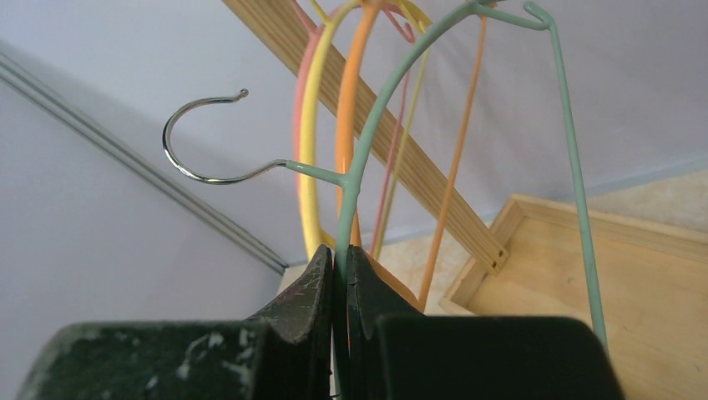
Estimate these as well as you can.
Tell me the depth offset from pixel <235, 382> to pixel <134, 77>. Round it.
0.61 m

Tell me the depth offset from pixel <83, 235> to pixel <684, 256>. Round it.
-0.24 m

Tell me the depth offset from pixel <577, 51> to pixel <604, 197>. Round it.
0.12 m

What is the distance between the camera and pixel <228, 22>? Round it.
0.53 m

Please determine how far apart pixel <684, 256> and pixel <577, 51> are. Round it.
0.29 m

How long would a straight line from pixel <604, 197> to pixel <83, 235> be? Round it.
0.94 m

